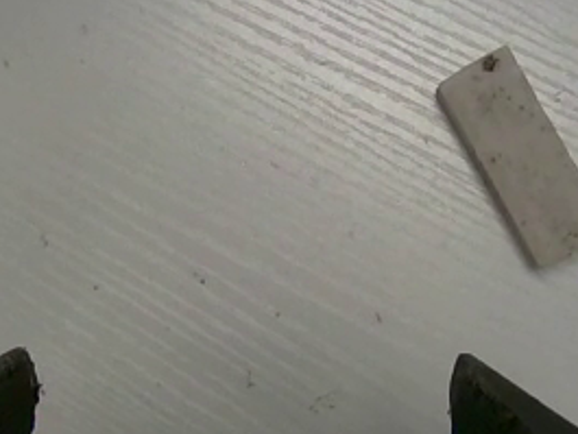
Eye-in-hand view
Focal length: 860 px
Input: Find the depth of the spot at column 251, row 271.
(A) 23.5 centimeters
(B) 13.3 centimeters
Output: A
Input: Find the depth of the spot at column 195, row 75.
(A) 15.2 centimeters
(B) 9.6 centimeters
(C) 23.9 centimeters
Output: C
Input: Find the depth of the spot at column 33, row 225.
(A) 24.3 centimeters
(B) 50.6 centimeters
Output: A
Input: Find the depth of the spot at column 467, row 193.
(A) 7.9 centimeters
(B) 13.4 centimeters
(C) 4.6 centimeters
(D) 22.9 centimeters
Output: D
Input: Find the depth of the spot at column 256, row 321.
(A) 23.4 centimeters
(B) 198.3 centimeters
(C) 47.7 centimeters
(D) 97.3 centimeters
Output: A
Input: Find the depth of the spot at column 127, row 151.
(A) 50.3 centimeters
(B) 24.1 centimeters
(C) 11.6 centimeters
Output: B
